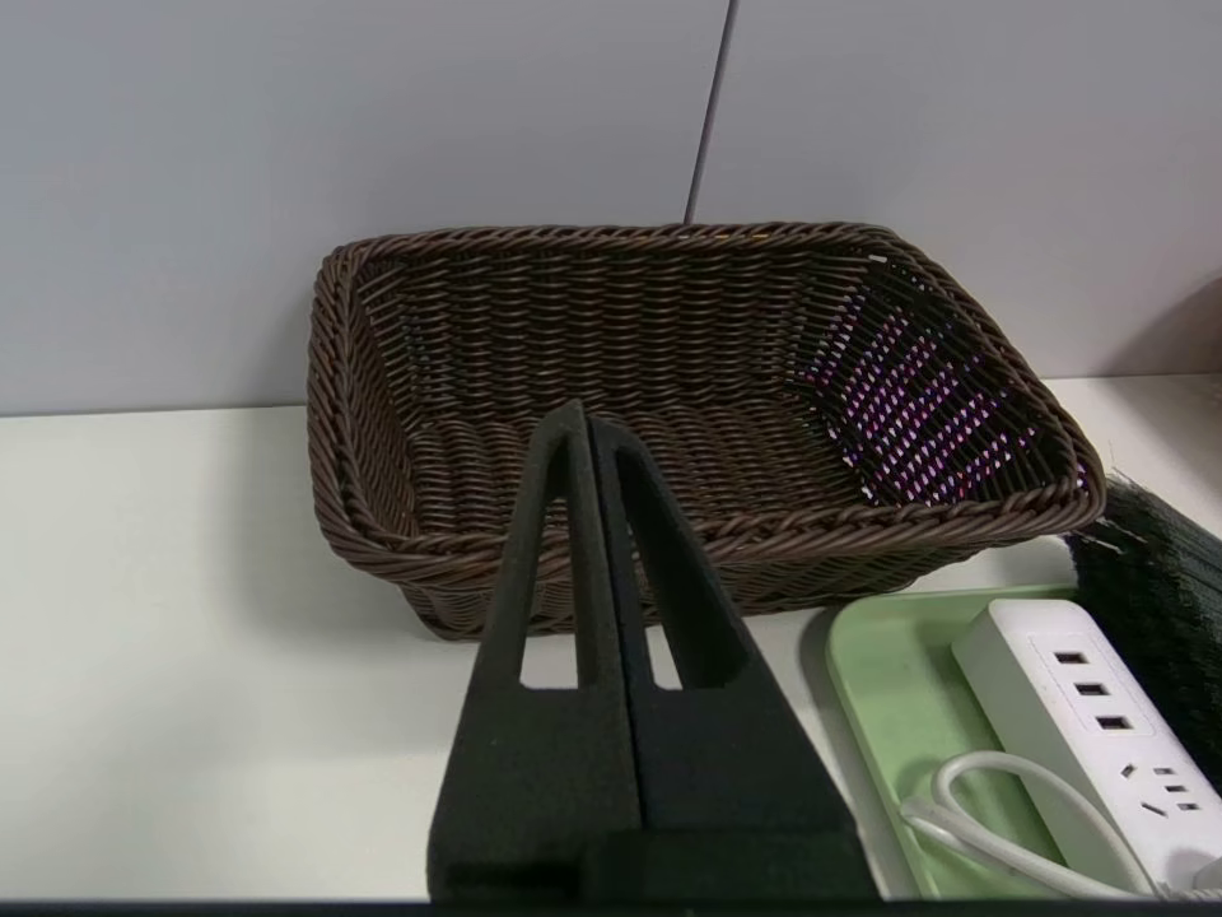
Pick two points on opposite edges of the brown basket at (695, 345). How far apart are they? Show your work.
Actual size: about 29.8 cm
Edges: (308, 447), (1041, 383)
Apparent size = sqrt((1041 - 308)^2 + (447 - 383)^2) = 736 px
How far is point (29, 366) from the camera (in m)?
0.426
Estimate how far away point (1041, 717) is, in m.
0.307
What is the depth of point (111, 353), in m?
0.426
